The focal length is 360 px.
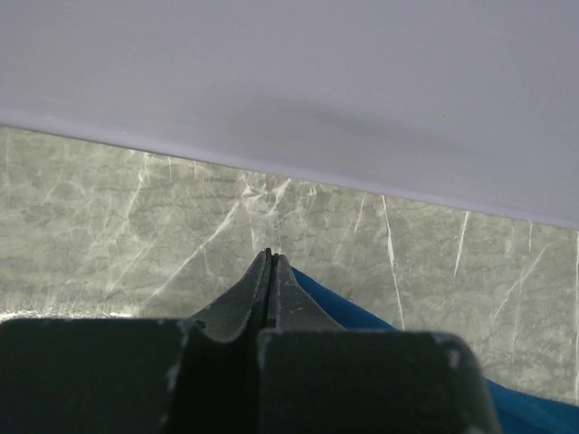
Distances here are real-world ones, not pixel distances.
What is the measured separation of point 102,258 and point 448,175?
262 millimetres

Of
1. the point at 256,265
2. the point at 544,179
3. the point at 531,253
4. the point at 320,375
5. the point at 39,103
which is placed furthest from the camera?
the point at 531,253

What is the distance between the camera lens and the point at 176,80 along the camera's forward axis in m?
0.19

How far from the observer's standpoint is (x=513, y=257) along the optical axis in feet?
1.10

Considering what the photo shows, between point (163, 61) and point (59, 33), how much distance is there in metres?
0.05

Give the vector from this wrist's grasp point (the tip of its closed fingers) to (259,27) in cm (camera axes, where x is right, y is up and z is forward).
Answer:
(-0.7, 10.4, 0.8)

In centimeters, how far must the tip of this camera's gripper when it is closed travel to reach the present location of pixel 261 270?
2.9

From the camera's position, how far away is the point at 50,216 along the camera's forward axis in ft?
0.73

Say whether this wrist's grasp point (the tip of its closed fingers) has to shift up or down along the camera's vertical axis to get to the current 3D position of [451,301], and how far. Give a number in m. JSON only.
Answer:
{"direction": "down", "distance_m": 0.053}

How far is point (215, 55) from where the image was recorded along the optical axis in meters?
0.17

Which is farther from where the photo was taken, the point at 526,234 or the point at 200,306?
the point at 526,234

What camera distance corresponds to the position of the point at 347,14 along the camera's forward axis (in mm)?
149

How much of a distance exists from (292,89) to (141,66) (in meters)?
0.08

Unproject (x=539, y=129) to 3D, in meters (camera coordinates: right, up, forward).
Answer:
(0.157, 0.056, 0.219)

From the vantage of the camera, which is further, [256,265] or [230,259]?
[230,259]

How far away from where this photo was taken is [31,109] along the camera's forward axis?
0.755ft

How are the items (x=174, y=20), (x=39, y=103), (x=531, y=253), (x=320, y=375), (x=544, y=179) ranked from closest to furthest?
(x=320, y=375), (x=174, y=20), (x=39, y=103), (x=544, y=179), (x=531, y=253)

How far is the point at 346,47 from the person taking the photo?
0.546 feet

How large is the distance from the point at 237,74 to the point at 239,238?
0.377 feet

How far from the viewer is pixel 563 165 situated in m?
0.26

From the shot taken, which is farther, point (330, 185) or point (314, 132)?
point (330, 185)

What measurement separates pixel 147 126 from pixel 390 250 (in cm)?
20.9

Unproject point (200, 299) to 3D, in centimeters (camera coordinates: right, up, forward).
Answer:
(-5.9, -5.4, 23.8)

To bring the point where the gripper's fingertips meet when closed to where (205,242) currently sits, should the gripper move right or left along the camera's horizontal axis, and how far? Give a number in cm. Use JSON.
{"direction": "left", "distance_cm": 5.2}

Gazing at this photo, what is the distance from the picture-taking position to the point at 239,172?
27.0cm

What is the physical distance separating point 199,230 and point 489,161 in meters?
0.22

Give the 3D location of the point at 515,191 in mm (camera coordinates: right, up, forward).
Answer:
(197, 24, 304)
